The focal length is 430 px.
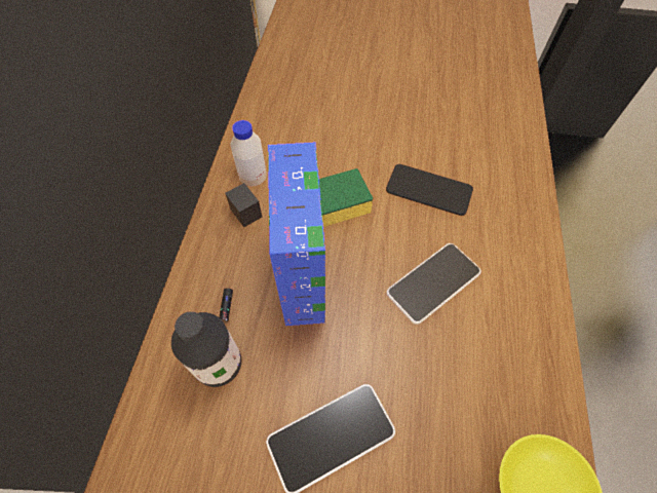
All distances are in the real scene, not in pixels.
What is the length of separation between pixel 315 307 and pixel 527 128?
1.860 feet

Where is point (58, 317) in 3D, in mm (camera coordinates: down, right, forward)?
(155, -588, 937)

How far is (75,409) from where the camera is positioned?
1.043 meters

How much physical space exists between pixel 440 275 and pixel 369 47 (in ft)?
1.898

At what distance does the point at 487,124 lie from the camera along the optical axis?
83.7 cm

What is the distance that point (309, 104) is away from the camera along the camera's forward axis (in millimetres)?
865

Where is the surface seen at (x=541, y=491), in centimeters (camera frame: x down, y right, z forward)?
(29.3, 25.5, 51.5)

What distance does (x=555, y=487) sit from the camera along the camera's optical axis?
51.7 cm

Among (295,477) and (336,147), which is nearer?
(295,477)

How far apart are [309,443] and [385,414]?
0.103m

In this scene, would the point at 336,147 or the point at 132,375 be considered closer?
the point at 132,375

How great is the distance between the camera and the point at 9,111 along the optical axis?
2.439ft

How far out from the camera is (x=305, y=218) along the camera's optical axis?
46.8 centimetres

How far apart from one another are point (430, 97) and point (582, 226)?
4.360 ft

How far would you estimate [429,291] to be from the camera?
0.645 m

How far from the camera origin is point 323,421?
0.550 m

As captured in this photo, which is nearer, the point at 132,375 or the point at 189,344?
the point at 189,344

